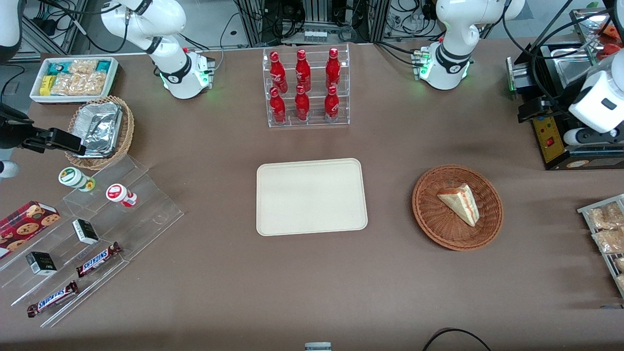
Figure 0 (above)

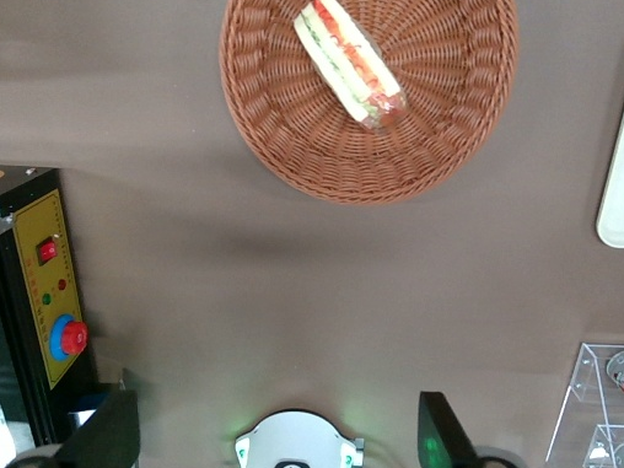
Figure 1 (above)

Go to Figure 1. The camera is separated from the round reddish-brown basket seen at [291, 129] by 55 cm.
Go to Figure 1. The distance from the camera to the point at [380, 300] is 64 cm.
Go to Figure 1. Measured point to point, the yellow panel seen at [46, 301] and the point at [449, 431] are 57 cm apart.
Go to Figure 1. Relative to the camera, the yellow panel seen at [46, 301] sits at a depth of 56 cm.
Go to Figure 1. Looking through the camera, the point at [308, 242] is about 61 cm away.
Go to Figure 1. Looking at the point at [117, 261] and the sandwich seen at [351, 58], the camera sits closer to the sandwich seen at [351, 58].
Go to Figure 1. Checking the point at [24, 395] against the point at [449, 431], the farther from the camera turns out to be the point at [24, 395].
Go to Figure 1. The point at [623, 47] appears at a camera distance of 51 cm.
